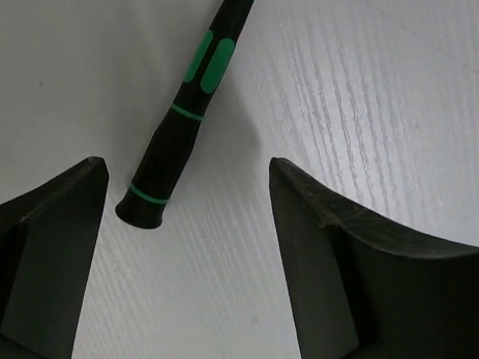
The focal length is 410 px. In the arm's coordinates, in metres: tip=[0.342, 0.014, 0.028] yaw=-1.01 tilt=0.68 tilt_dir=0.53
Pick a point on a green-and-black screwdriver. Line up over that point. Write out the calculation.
Green-and-black screwdriver: at (196, 98)
Where the gripper would land: (184, 157)
Gap right in the picture ≈ 0.005 m
Gap up in the picture ≈ 0.023 m
Picture right, in the arm's axes = (cos(yaw), sin(yaw)) = (cos(-1.01), sin(-1.01)) = (0.532, -0.847)
Picture up, in the arm's axes = (-sin(yaw), cos(yaw)) = (0.847, 0.532)
Move = gap right * picture right + gap up * picture up = 0.005 * (0.532, -0.847) + 0.023 * (0.847, 0.532) = (0.022, 0.008) m
New position = tip + move = (0.342, 0.014) + (0.022, 0.008) = (0.364, 0.022) m
Length of the move = sqrt(0.022^2 + 0.008^2) = 0.023 m
Lined up before moving (within 0.02 m)? 0.023 >= 0.02, so no
